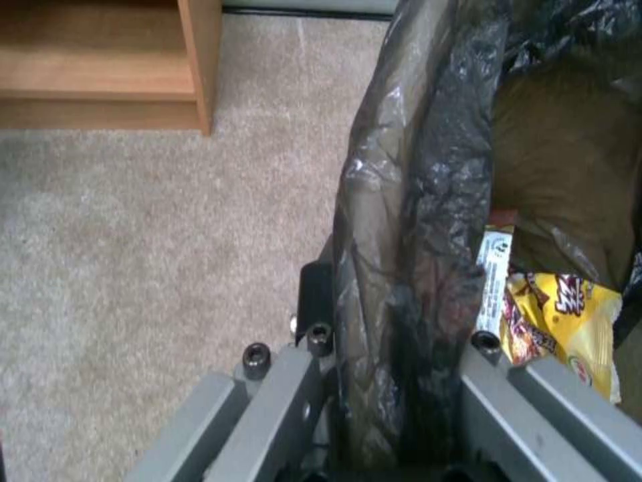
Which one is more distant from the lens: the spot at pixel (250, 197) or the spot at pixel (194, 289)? the spot at pixel (250, 197)
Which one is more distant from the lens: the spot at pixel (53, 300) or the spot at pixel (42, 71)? the spot at pixel (42, 71)
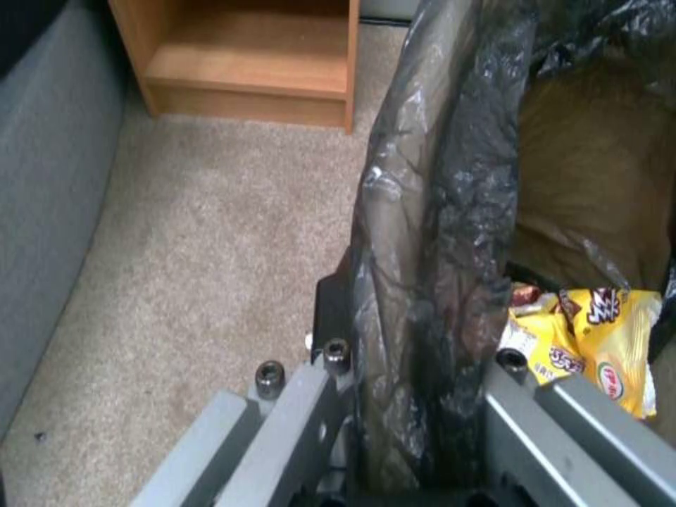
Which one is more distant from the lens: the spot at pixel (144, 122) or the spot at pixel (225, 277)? the spot at pixel (144, 122)
